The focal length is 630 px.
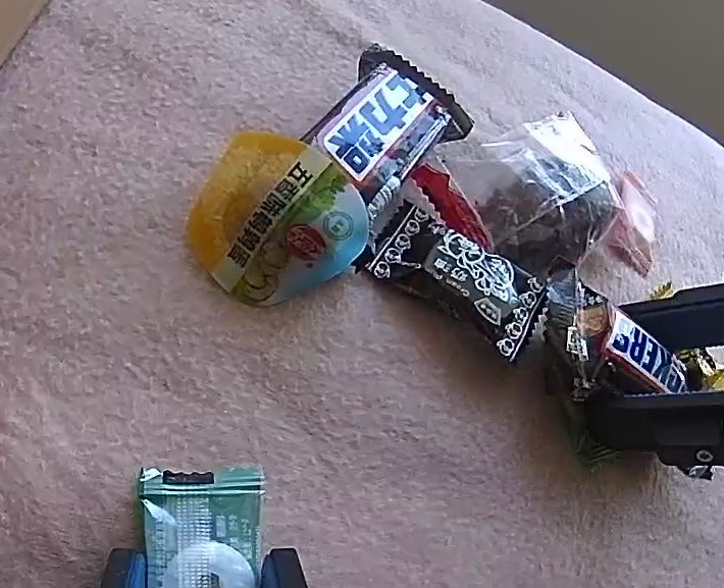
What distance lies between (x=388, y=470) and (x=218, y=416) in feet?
0.14

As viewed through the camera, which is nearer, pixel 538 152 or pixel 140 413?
pixel 140 413

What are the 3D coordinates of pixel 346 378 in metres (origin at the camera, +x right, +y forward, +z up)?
(-0.004, 0.151, -0.020)

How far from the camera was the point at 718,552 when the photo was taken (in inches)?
7.33

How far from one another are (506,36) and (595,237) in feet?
0.42

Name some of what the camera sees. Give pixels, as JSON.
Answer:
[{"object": "green-wrapped ring mint", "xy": [204, 584]}]

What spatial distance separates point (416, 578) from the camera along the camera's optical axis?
13.3 centimetres

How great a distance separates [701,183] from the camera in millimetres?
289

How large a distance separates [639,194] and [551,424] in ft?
0.42

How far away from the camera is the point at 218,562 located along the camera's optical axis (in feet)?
0.36

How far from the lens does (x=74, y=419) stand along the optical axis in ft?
0.39

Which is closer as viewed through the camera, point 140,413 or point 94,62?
point 140,413

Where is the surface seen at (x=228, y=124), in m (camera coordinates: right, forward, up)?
(-0.036, 0.174, 0.050)

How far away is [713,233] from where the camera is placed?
0.891ft

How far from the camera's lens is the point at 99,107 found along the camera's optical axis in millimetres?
160

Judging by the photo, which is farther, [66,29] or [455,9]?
[455,9]

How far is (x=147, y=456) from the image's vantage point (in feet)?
0.40

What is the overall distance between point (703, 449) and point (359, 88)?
13.6cm
